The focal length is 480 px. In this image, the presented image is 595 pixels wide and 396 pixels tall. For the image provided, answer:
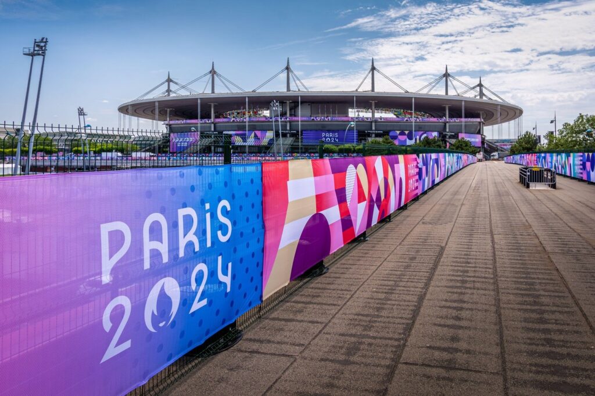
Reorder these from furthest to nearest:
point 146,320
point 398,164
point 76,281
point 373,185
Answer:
point 398,164 → point 373,185 → point 146,320 → point 76,281

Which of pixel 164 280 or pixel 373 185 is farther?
pixel 373 185

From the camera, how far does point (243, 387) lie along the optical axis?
4383mm

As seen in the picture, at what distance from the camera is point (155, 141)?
214 inches

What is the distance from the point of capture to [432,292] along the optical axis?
7.32 m

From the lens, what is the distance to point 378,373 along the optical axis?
464 centimetres

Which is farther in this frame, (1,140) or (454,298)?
(454,298)

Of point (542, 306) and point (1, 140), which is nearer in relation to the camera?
point (1, 140)

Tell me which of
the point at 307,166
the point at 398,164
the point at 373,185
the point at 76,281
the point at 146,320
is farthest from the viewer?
the point at 398,164

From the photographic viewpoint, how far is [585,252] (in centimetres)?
998

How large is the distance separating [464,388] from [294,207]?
12.3 ft

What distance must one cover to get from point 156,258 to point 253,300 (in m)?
2.21

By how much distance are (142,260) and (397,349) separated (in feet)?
9.53

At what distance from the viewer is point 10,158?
372 cm

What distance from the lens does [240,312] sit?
5715 millimetres

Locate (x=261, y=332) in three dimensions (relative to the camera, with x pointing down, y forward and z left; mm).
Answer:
(1604, 5746, 426)

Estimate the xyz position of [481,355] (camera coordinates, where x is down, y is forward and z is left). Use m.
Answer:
(1.64, 5.03, -1.92)

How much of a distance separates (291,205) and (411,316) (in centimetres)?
234

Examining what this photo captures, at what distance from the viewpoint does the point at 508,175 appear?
42281 millimetres

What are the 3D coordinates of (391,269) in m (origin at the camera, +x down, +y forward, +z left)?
(1.31, 8.80, -1.71)

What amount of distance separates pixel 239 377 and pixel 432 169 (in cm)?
2454

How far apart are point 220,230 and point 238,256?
54 cm

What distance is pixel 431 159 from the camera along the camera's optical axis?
87.3 feet
